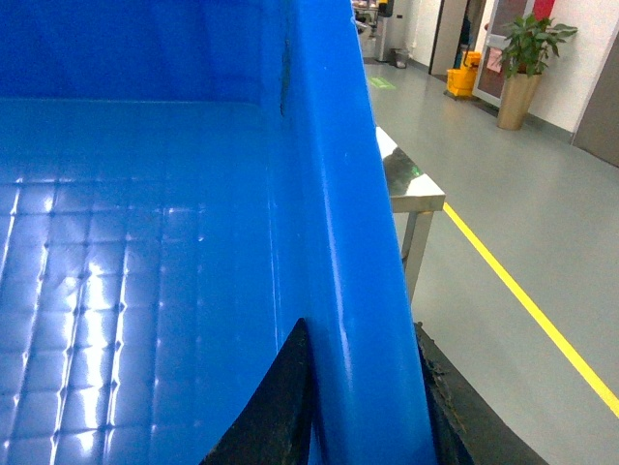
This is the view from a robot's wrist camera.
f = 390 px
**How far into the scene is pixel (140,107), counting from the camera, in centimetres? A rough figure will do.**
27

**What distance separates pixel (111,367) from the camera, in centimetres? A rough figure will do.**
20

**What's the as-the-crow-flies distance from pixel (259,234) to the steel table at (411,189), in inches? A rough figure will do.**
28

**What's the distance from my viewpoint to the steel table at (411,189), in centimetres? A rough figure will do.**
89

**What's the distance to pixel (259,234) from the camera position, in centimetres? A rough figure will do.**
24

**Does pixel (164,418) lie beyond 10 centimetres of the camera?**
Yes.

